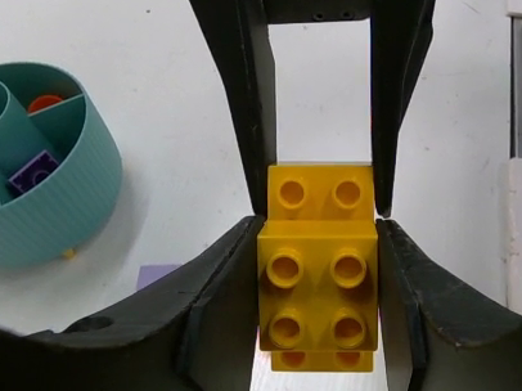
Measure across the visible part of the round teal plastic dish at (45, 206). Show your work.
True size ≈ 16.3 cm
Edges: (23, 63), (23, 266)
Size in the image = 266 - 63 = 203 px
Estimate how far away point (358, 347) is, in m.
0.13
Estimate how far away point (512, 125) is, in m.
0.48
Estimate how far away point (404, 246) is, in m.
0.12
